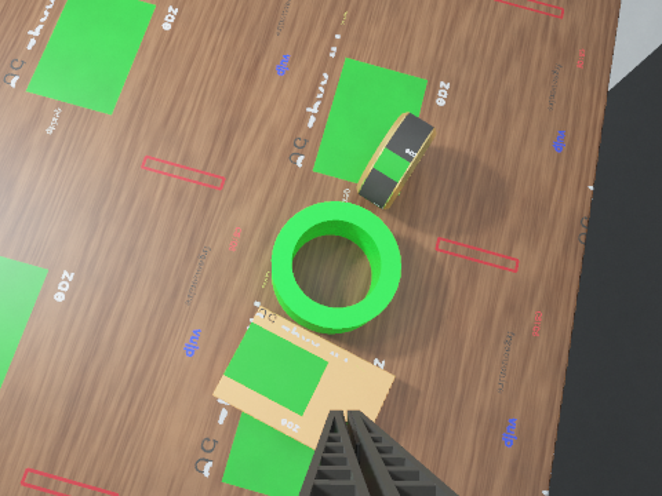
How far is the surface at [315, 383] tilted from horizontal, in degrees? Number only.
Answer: 0
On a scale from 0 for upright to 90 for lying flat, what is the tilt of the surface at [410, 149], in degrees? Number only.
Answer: 84
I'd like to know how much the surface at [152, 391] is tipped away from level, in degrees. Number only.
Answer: 0
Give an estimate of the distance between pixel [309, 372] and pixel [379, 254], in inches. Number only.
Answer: 5
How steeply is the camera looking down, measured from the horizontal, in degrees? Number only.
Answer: 75
